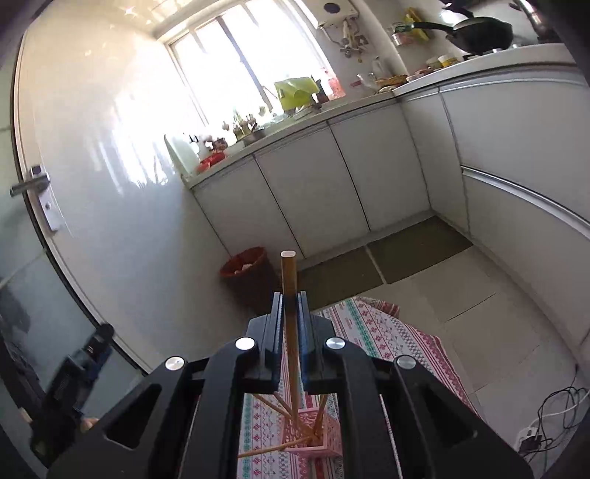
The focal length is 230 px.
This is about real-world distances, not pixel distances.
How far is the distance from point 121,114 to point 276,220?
95.8 cm

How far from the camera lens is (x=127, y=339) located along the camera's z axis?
1.287ft

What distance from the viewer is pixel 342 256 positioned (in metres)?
1.26

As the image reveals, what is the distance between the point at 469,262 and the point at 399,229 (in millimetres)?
487

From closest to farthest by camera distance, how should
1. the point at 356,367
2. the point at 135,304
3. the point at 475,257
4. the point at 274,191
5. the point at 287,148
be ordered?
the point at 356,367 → the point at 135,304 → the point at 475,257 → the point at 287,148 → the point at 274,191

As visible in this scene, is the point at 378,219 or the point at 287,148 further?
the point at 378,219

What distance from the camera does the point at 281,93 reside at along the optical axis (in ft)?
3.66

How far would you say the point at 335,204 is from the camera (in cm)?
111.8

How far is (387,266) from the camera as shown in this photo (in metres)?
1.01

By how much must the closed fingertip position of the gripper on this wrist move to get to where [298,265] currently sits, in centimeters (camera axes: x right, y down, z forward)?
(4.0, 8.8, 116.2)

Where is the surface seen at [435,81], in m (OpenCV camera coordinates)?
(0.477, -0.537, 0.488)

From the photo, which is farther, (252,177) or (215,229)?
(215,229)

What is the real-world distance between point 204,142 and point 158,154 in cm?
61.9

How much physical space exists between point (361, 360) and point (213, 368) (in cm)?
4.9

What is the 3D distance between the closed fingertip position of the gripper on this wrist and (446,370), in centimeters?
38.4

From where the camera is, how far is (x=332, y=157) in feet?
3.32

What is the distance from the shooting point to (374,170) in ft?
3.36

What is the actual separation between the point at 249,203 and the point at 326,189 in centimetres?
38.9

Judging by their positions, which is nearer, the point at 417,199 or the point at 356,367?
the point at 356,367

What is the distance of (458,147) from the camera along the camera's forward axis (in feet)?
1.98

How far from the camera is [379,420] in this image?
1.65 inches

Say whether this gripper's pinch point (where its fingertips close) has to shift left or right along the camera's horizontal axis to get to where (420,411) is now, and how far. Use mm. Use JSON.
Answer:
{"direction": "right", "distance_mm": 35}

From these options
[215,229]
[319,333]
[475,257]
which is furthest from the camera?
[215,229]

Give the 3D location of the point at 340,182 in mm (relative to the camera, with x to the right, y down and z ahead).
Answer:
(239, -298, 1067)

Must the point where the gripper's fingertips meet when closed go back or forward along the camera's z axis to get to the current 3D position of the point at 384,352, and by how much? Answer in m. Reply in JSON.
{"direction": "forward", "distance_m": 0.273}

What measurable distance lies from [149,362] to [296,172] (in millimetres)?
969

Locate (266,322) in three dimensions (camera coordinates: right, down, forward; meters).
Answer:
(-0.011, 0.034, 0.093)
